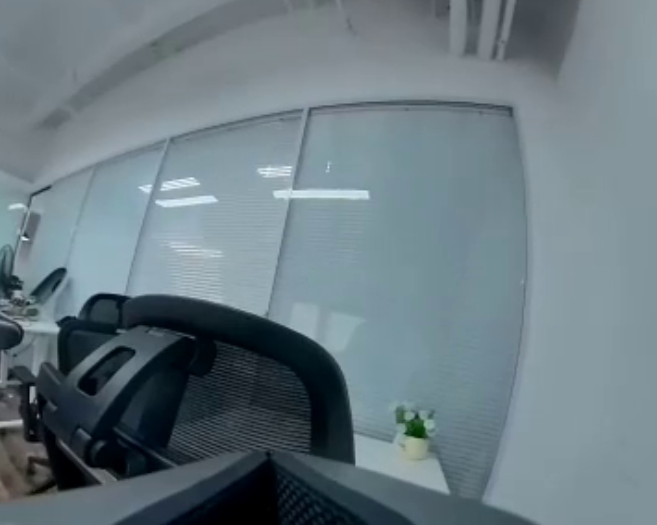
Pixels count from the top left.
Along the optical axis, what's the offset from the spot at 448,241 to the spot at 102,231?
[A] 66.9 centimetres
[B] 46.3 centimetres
A
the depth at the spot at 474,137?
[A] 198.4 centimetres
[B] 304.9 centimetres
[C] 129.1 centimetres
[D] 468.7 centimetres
C
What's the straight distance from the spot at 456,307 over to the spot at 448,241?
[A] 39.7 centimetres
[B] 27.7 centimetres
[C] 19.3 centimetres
B
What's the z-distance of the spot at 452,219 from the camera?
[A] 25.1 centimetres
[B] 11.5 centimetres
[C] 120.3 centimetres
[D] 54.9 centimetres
C
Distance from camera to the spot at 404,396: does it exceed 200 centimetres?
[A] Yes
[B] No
B
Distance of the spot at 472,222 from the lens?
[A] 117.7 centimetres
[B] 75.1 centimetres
A
